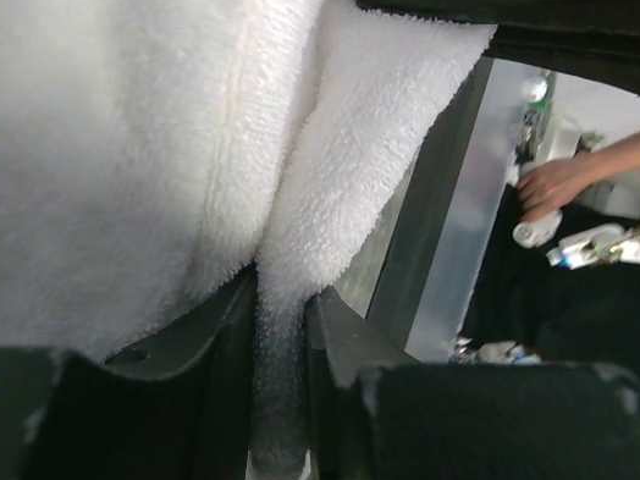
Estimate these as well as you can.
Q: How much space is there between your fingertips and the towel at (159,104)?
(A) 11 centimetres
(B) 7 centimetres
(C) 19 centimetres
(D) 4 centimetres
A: B
